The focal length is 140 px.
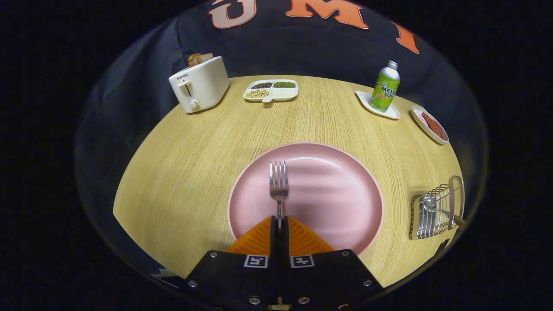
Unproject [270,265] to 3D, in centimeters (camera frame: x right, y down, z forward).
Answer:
(-0.6, 6.8, 5.9)

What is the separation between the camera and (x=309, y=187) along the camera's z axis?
19.3 cm

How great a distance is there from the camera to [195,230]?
0.497 feet

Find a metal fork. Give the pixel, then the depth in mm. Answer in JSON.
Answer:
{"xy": [278, 183], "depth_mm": 182}

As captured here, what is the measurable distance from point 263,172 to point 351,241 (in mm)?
166

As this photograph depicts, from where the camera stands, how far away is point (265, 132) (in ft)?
0.899

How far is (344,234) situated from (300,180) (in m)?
0.109

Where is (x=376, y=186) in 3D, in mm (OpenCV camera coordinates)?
(133, 40, 158)

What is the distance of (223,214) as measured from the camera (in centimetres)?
17.3

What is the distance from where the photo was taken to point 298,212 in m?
0.172

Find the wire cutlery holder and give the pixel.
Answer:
(436, 209)

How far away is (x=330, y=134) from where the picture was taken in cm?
26.4

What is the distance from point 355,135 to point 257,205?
24.1cm

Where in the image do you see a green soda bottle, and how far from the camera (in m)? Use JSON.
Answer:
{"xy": [385, 86], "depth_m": 0.232}

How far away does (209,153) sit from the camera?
0.815 feet

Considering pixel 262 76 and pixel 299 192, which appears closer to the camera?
pixel 299 192

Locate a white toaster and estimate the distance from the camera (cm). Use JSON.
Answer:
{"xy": [199, 84], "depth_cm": 26.3}

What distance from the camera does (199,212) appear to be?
172 millimetres

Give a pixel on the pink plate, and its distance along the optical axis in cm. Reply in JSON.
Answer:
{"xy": [337, 195], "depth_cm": 18.2}

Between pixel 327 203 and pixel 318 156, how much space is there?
0.274ft

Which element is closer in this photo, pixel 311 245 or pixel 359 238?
pixel 311 245

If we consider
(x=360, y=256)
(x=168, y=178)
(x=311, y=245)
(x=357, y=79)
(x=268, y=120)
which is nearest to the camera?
(x=311, y=245)
